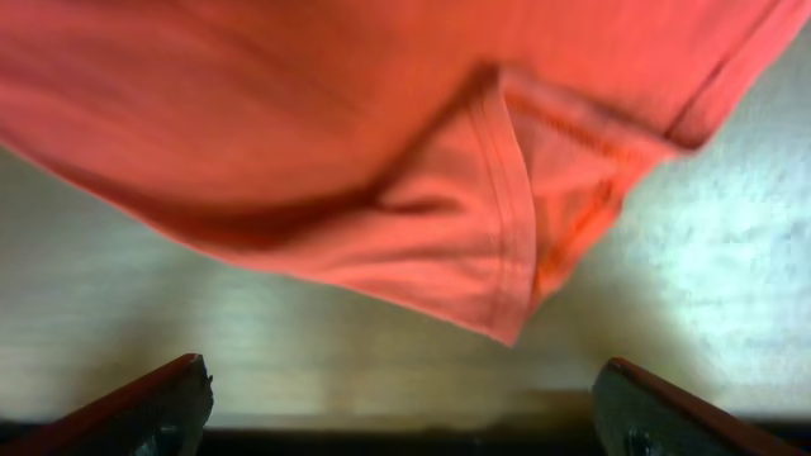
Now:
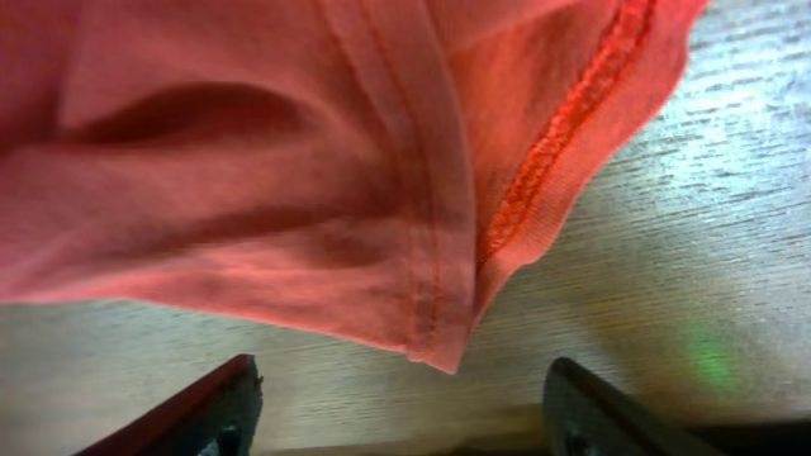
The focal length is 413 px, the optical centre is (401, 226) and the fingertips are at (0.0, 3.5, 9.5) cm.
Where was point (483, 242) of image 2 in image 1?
[535, 276]
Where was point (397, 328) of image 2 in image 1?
[484, 318]
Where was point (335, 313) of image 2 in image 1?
[450, 308]
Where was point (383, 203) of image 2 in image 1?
[493, 250]
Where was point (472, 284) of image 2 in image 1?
[527, 297]
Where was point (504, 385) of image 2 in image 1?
[532, 372]
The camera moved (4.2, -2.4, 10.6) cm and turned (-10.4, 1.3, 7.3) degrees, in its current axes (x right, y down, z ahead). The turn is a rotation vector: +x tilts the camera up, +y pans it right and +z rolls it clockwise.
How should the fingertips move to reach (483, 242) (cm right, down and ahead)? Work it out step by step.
Same point in image 1: (535, 276)
Lens distortion: small
Without the rotation = (535, 276) rotated by (10.4, -1.3, -7.3) degrees = (525, 184)
Disparity in y = 184 - 242 = -58 px
Pixels from centre = 184 - 226 = -42 px
Depth = (focal length * move down - pixels from centre * move ahead) / disparity = (413 * (-2.4) - (-42) * 10.6) / (-58) = (-991.2 - (-445.2)) / (-58) = -546 / (-58) = 9.4 cm
Right of the camera = (x - centre x) * depth / focal length = (483 - 401) * 9.4 / 413 = 1.9 cm
Down from the camera = (y - centre y) * depth / focal length = (242 - 226) * 9.4 / 413 = 0.4 cm
Offset = (right, down, depth) - fingertips = (1.9, 0.4, 9.4) - (0.0, 3.5, 9.5) = (1.9, -3.1, -0.1) cm
If I closed now, would that point be between the fingertips? no
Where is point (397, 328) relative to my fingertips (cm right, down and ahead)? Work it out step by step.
Same point in image 1: (484, 318)
Lens distortion: small
Without the rotation = (484, 318) rotated by (10.4, -1.3, -7.3) degrees = (479, 231)
Disparity in y = 231 - 328 = -97 px
Pixels from centre = 231 - 226 = 5 px
Depth = (focal length * move down - pixels from centre * move ahead) / disparity = (413 * (-2.4) - 5 * 10.6) / (-97) = (-991.2 - 53) / (-97) = -1044.2 / (-97) = 10.8 cm
Right of the camera = (x - centre x) * depth / focal length = (397 - 401) * 10.8 / 413 = -0.1 cm
Down from the camera = (y - centre y) * depth / focal length = (328 - 226) * 10.8 / 413 = 2.7 cm
Offset = (right, down, depth) - fingertips = (-0.1, 2.7, 10.8) - (0.0, 3.5, 9.5) = (-0.1, -0.8, 1.3) cm
If I closed now, would that point be between the fingertips? maybe
